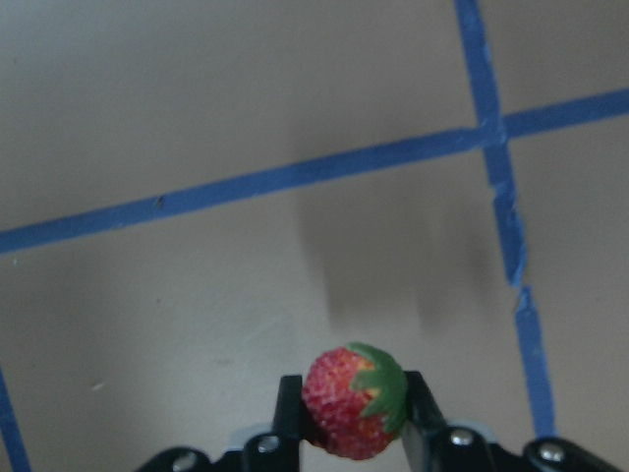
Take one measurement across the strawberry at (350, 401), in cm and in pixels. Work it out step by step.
Real size ≈ 3.1 cm
Opposite edges: (304, 401), (405, 401)
Apparent size = 405 − 304 = 101 px
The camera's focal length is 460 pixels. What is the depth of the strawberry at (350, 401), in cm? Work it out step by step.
Depth = focal length × real size / apparent size = 460 × 3.1 / 101 = 14.1 cm
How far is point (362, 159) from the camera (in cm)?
18.2
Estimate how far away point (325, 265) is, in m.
0.188
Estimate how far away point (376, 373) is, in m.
0.140
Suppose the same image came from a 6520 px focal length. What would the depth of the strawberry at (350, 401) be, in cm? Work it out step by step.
Depth = focal length × real size / apparent size = 6520 × 3.1 / 101 = 200.1 cm
